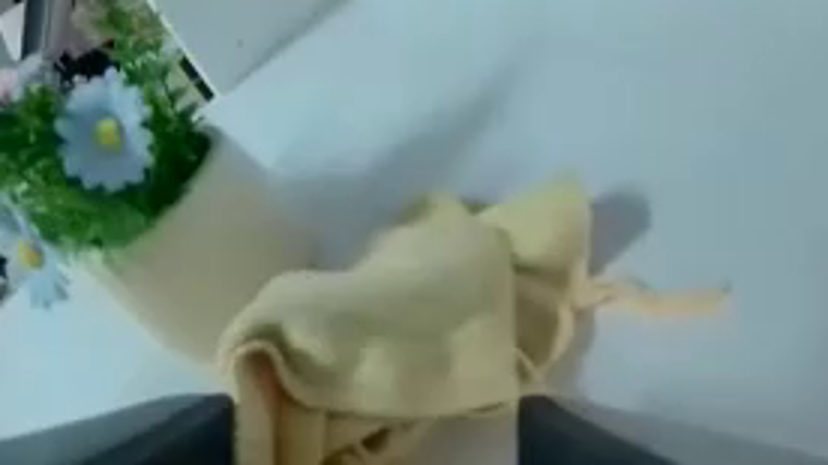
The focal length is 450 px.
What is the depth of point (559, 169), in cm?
20.8
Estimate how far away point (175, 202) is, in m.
0.18
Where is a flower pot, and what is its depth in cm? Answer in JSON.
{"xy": [223, 241], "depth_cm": 19.3}
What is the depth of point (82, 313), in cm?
29.6
